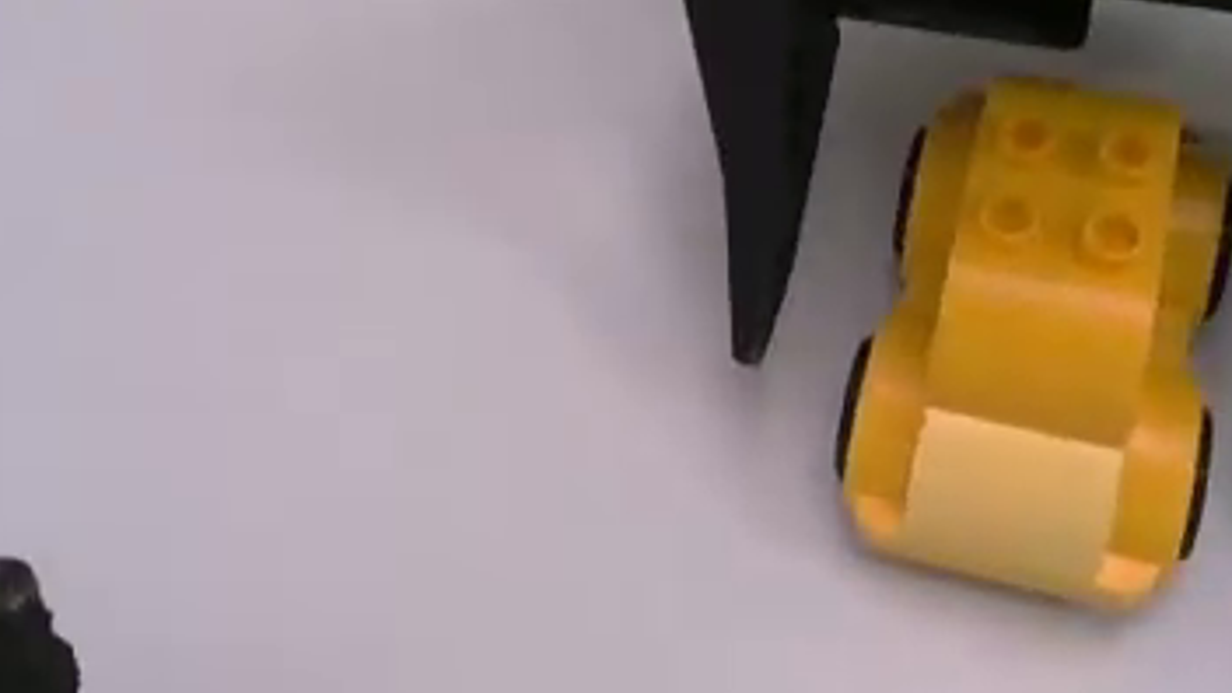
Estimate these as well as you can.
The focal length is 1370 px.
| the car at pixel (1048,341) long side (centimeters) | 8.4 |
